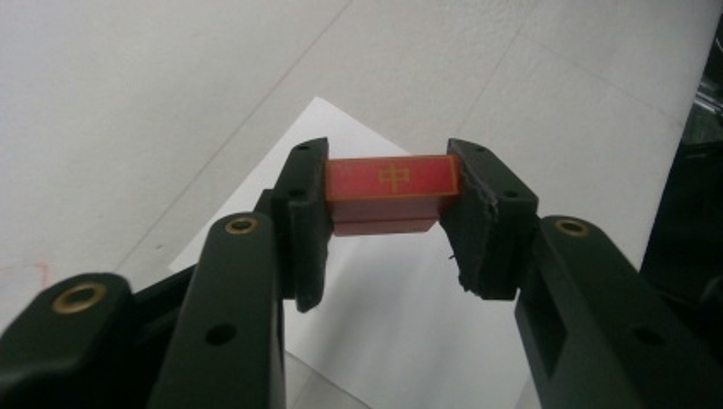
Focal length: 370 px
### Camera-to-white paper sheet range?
0.155 m

